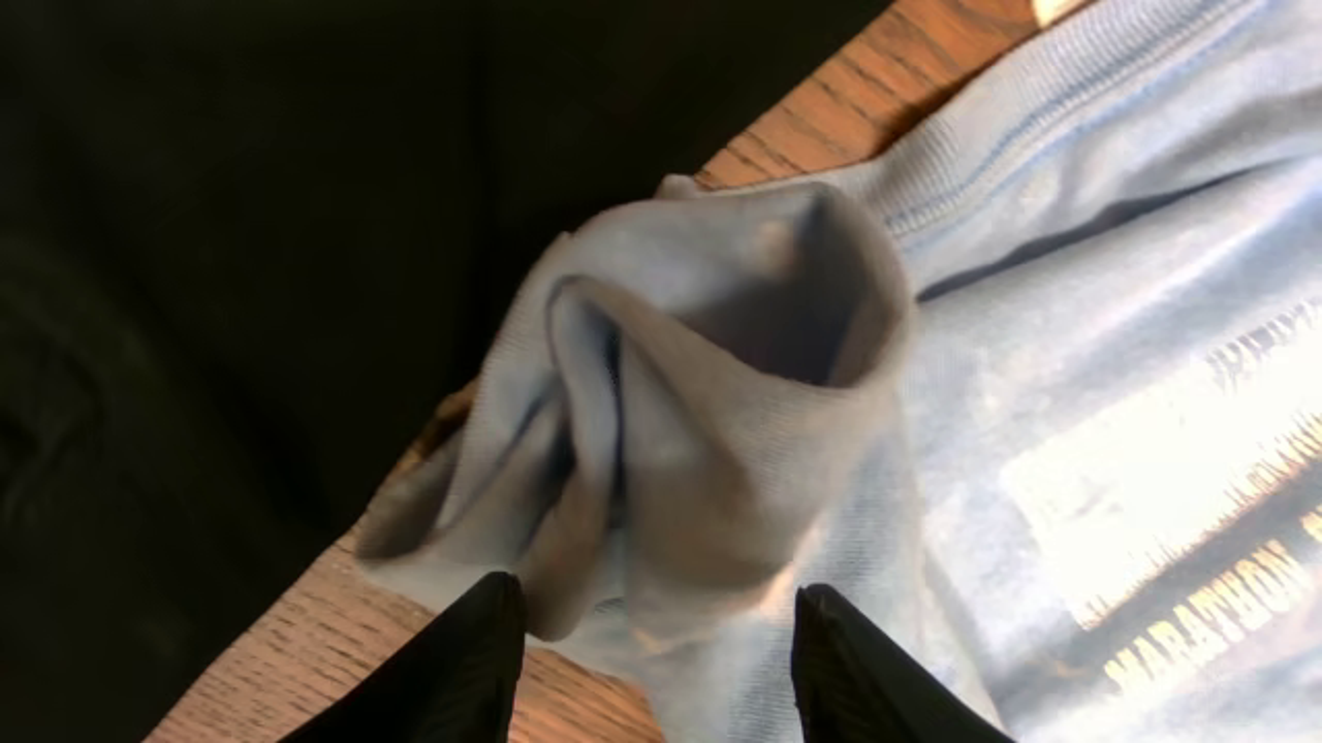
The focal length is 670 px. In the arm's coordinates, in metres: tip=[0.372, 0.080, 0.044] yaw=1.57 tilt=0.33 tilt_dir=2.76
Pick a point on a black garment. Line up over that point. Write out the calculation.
Black garment: at (300, 168)
Spot straight below the gripper: (632, 506)
Gap right in the image ≈ -0.058 m
Gap up in the image ≈ 0.064 m
Image right, in the arm's axes = (cos(yaw), sin(yaw)) = (cos(1.57), sin(1.57)) = (0.001, 1.000)
Image up, in the arm's axes = (-sin(yaw), cos(yaw)) = (-1.000, 0.001)
Move = gap right × image right + gap up × image up = -0.058 × (0.001, 1.000) + 0.064 × (-1.000, 0.001) = (-0.064, -0.058) m
Target = tip + move = (0.372, 0.080) + (-0.064, -0.058) = (0.308, 0.022) m
Distance to move = √((-0.064)² + (-0.058)²) = 0.086 m
Already lined up (within 0.02 m)? 0.086 ≥ 0.02, so no
